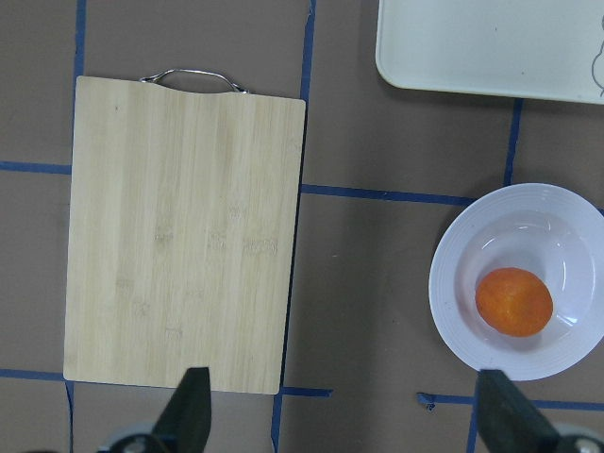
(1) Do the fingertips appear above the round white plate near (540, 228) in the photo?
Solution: No.
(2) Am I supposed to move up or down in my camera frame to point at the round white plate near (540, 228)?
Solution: Up.
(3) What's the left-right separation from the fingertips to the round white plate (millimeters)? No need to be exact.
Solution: 252 millimetres to the right.
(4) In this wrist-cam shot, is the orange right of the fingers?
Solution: Yes.
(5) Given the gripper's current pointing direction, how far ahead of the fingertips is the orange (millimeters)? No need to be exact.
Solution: 285 millimetres.
